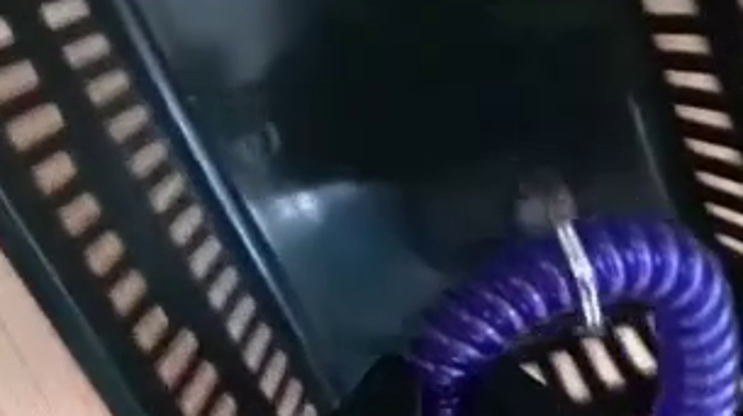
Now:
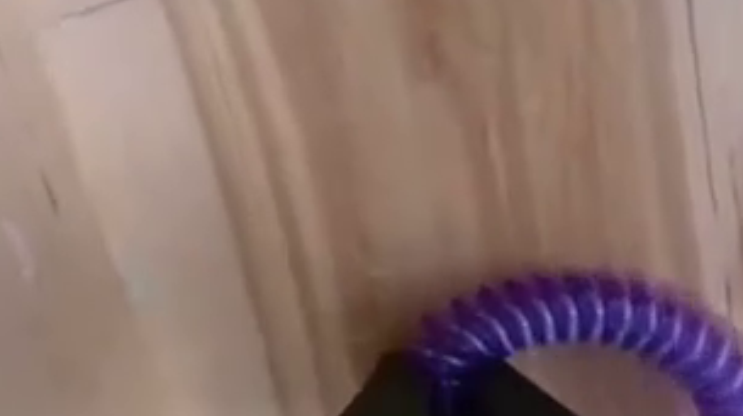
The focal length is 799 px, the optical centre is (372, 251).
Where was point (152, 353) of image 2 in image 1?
out of view
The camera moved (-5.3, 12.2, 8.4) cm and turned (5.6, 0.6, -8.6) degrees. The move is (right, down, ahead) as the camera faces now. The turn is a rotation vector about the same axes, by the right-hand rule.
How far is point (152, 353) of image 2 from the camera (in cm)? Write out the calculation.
In image 1: out of view, so can't triangulate
Estimated depth: about 11.4 cm
